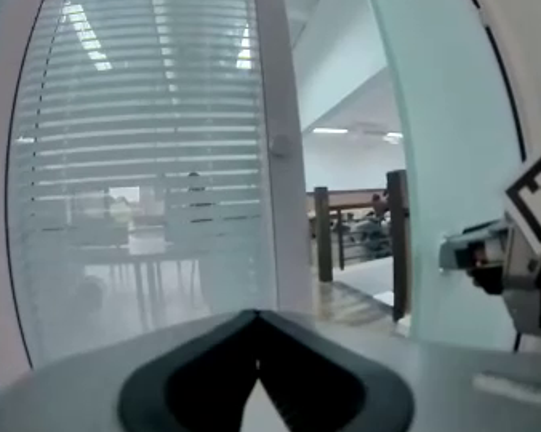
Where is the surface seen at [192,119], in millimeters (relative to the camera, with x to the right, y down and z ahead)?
(-100, -127, 288)

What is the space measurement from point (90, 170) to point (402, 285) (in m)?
1.993

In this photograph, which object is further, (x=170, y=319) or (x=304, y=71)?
(x=304, y=71)

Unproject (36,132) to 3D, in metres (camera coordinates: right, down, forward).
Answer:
(-0.303, -0.104, 0.218)

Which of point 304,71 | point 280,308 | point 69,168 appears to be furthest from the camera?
point 304,71

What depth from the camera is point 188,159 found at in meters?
0.288

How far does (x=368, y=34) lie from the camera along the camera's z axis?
65.93 inches

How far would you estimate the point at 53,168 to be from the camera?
23.1 cm

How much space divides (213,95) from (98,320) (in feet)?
1.107

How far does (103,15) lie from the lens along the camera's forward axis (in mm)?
236

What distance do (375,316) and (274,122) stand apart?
2.084m

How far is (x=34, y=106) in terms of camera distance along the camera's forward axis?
213 millimetres

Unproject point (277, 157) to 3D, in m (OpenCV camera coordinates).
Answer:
(0.011, -0.079, 0.320)

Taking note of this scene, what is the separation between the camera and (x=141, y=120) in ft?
0.877

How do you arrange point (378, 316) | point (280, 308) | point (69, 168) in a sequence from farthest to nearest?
point (378, 316) → point (280, 308) → point (69, 168)

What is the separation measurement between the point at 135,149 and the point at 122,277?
0.163 meters

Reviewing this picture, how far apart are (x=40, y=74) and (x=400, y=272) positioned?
82.31 inches

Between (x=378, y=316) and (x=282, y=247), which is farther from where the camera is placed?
(x=378, y=316)

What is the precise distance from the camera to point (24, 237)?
21.8cm

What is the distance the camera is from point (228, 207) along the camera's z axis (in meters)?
0.305

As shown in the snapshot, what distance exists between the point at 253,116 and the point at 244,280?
0.224 meters

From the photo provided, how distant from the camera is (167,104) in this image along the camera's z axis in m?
0.277

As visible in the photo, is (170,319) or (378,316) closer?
(170,319)
